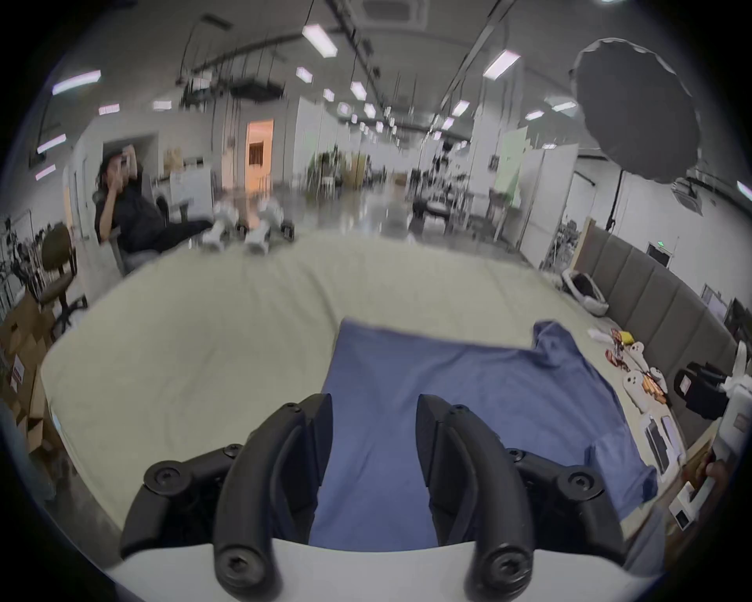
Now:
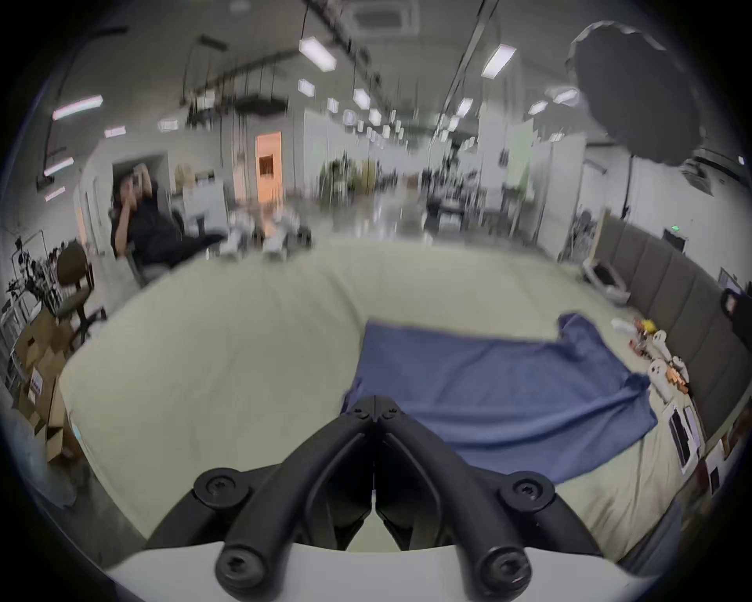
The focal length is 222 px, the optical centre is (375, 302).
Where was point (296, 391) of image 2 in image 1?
[270, 388]
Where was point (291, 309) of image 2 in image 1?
[269, 305]
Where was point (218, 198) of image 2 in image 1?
[205, 185]
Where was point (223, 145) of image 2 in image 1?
[214, 129]
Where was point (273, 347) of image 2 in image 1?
[249, 343]
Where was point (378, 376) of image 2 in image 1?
[350, 376]
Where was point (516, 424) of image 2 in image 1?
hidden
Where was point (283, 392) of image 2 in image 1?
[258, 388]
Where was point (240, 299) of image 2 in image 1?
[220, 293]
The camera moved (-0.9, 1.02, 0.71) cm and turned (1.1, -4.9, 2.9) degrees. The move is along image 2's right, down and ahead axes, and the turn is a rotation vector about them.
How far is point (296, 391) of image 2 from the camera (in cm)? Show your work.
In image 1: (270, 388)
Lens distortion: too large to triangulate
Depth ≈ 26.9 cm
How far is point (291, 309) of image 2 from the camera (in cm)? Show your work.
In image 1: (269, 305)
Lens distortion: too large to triangulate
Depth ≈ 42.7 cm
